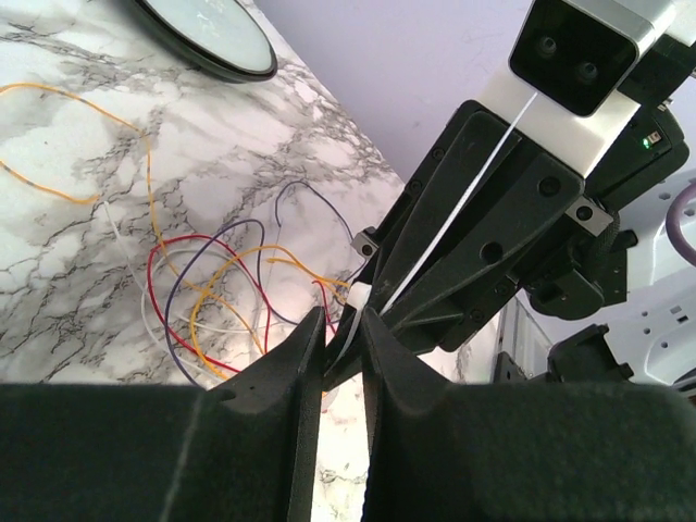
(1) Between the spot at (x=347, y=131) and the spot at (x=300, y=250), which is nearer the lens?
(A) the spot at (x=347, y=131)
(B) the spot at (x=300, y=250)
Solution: (B) the spot at (x=300, y=250)
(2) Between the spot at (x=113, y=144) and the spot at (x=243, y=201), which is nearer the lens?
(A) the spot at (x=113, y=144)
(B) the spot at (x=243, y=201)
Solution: (A) the spot at (x=113, y=144)
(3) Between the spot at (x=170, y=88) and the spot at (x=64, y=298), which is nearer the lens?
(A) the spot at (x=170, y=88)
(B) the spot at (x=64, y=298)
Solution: (B) the spot at (x=64, y=298)
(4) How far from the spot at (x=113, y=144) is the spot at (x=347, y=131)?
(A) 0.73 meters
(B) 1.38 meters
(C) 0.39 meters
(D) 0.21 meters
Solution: (C) 0.39 meters
